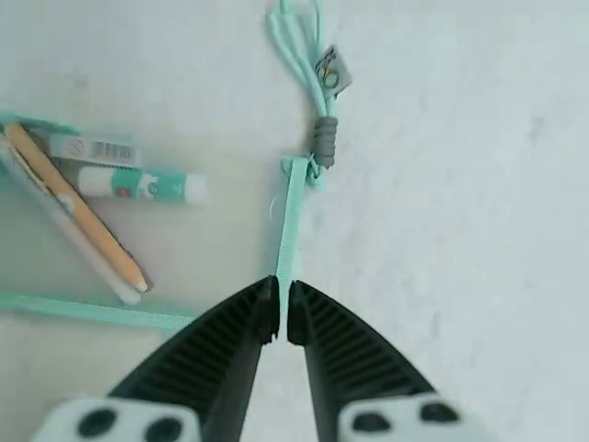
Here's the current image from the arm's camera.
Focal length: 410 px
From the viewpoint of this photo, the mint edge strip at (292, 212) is 30.2 cm away.
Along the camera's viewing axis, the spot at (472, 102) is 31.6 cm out.
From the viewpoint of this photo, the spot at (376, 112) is 31.2 cm away.
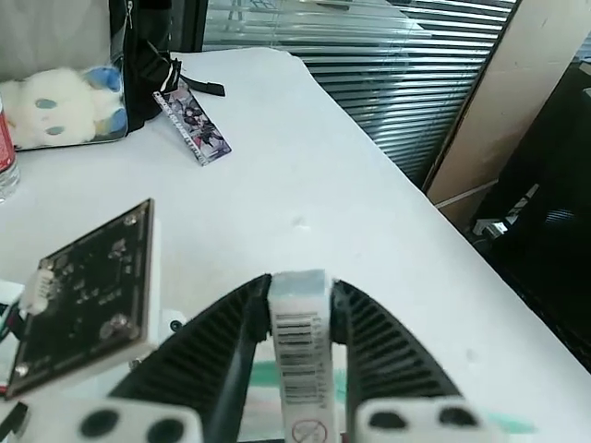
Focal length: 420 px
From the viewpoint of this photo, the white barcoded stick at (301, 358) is 12.9 cm away.
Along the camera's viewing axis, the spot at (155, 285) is 10.4 cm out.
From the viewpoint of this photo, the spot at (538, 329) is 47.5 cm away.
